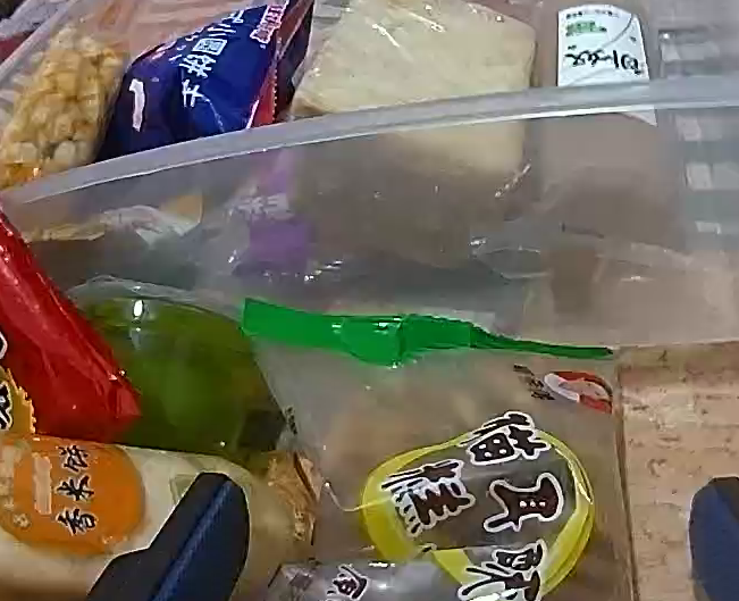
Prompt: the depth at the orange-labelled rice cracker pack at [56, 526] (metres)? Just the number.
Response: 0.102

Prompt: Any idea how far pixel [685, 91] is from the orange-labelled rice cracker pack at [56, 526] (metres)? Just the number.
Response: 0.123

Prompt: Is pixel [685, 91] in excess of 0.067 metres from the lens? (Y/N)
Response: Y.

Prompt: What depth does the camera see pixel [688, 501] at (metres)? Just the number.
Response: 0.128

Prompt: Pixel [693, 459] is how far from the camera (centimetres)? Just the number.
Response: 13.4

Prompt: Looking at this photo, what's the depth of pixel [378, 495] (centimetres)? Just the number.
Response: 10.5

